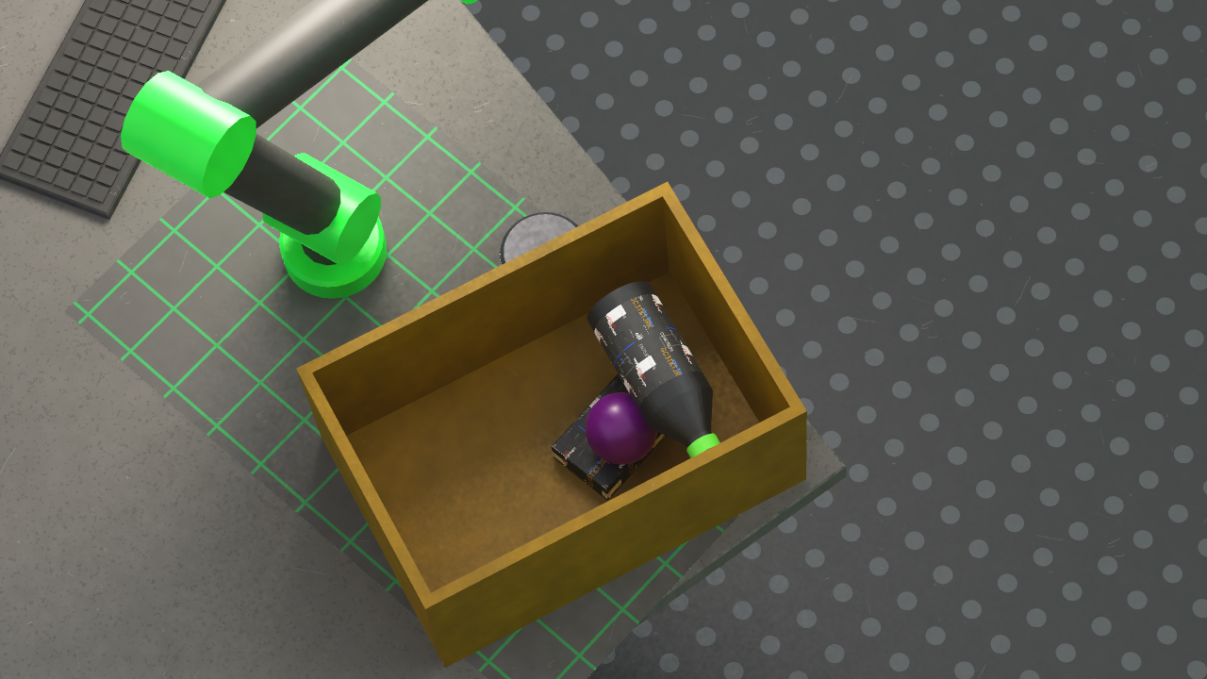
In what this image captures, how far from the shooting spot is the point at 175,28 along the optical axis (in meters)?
3.197

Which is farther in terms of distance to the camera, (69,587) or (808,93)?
(808,93)

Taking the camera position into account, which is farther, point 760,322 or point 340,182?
point 760,322

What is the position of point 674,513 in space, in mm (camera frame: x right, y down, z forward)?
(64, 157, 2885)

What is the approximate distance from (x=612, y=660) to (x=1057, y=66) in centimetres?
96.2

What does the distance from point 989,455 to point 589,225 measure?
3.542 ft

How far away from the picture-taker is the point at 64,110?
316.4cm

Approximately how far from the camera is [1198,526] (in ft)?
12.465

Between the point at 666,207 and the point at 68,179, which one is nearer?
the point at 666,207

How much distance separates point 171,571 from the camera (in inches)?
117.47

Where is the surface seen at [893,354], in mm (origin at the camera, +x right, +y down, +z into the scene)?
(355, 18, 3909)

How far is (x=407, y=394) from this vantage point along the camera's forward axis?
9.889 ft

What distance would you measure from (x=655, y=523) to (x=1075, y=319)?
1175mm

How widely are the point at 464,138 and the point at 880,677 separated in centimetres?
96.3

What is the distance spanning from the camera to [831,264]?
3.961 metres

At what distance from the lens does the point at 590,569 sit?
290.0 cm

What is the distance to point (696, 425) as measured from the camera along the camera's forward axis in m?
2.878
